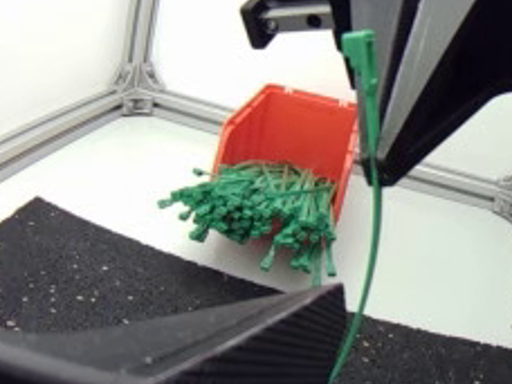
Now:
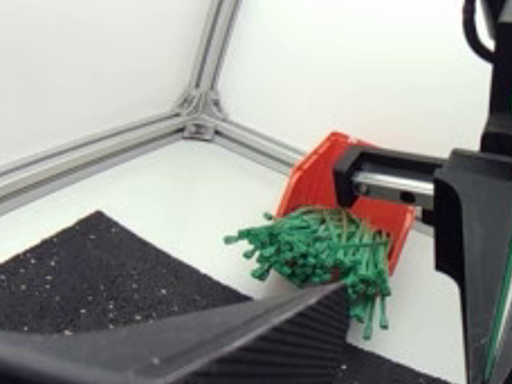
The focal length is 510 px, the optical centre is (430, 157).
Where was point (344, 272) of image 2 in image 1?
[284, 222]
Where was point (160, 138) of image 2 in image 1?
[98, 117]
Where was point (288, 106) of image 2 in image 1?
[223, 68]
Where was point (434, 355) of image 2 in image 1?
[391, 302]
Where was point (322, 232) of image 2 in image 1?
[259, 183]
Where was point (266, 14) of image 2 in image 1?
out of view
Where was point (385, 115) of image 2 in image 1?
[321, 63]
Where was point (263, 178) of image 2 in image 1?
[205, 144]
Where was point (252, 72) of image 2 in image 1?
[183, 38]
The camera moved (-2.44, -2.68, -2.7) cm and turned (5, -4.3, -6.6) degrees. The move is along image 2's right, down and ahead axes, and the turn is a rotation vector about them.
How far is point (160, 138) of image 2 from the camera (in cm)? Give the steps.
Match in image 1: (98, 117)
Lens distortion: too large to triangulate
Estimated depth ≈ 73.5 cm
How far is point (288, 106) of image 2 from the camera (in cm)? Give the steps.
Match in image 1: (223, 68)
Lens distortion: too large to triangulate
Estimated depth ≈ 84.5 cm
